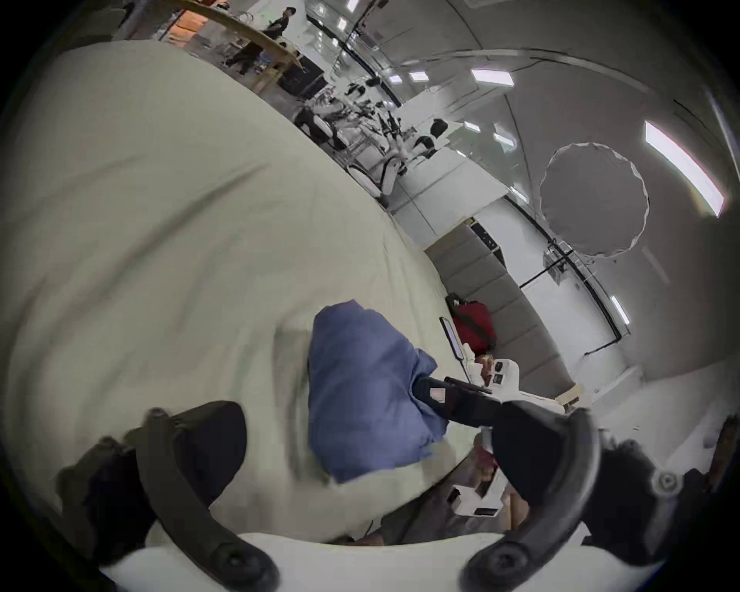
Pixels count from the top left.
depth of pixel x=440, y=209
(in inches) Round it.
114

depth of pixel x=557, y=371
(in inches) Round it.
25

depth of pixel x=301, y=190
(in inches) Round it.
15

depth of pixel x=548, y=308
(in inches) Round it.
208

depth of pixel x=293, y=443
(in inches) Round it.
5

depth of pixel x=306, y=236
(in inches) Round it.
12

